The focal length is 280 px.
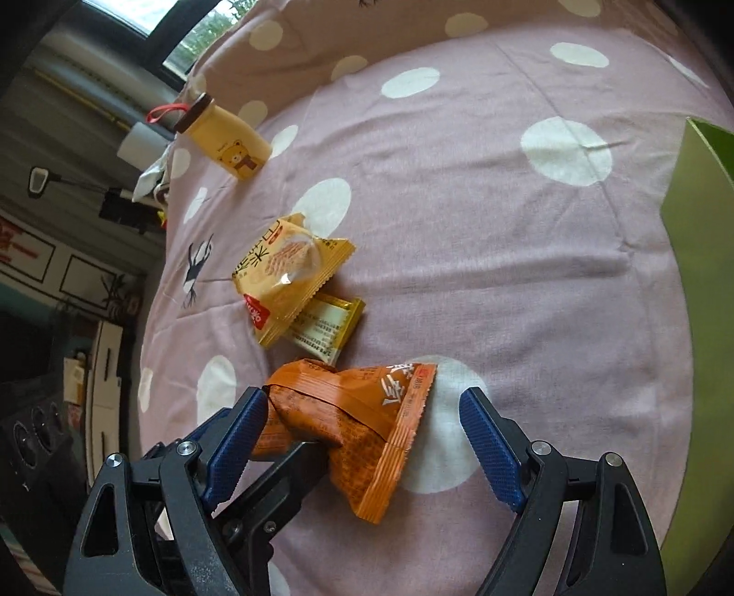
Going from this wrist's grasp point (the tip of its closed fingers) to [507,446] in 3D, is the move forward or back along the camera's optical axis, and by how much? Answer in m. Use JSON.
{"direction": "back", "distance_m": 0.053}

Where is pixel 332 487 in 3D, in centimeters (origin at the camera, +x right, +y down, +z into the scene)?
(-1.9, 10.1, 14.1)

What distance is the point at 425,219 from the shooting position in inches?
6.72

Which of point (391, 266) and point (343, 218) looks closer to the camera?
point (391, 266)

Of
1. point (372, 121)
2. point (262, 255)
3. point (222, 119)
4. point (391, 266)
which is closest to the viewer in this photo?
point (391, 266)

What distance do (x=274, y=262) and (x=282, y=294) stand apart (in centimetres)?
2.9

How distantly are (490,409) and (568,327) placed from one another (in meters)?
0.059

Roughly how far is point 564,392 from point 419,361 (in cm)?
7.6

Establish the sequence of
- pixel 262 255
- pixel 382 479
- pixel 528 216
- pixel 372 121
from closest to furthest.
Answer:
pixel 382 479 < pixel 528 216 < pixel 262 255 < pixel 372 121

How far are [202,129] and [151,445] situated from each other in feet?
1.349

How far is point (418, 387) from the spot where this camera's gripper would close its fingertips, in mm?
24

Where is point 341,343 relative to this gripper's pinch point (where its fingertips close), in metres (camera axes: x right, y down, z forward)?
(-0.015, -0.019, 0.034)

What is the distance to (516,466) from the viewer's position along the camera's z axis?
0.220ft

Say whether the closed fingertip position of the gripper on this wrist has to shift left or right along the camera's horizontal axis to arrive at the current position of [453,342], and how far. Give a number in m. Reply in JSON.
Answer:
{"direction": "right", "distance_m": 0.044}

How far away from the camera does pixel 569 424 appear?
3.73 inches

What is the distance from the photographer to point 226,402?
214 mm

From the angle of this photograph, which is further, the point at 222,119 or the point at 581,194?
the point at 222,119

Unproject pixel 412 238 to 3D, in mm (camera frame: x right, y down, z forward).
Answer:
(30, -47, 172)

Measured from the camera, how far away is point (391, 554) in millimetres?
109

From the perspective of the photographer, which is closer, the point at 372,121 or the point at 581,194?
the point at 581,194

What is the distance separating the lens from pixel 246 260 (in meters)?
0.205

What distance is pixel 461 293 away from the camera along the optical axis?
144mm

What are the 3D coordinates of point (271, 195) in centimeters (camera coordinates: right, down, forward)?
(-10.1, -12.8, 27.8)

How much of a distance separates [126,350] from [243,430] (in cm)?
223.7

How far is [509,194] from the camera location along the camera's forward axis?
0.474ft

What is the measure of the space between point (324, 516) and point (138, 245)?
7.303 ft

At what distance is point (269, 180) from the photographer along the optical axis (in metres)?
0.294
